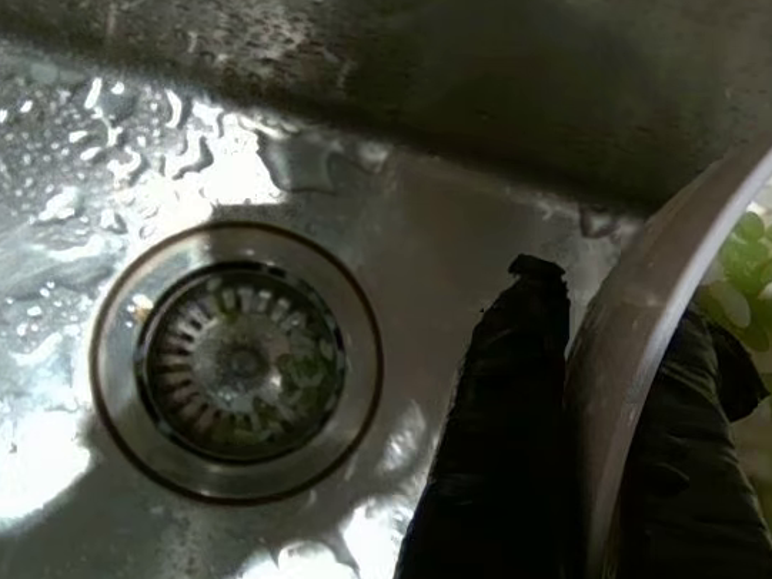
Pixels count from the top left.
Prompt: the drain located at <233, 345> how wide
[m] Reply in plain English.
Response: 0.122 m, roughly.

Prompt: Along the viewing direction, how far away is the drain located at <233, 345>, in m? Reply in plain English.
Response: It's 0.414 m away.

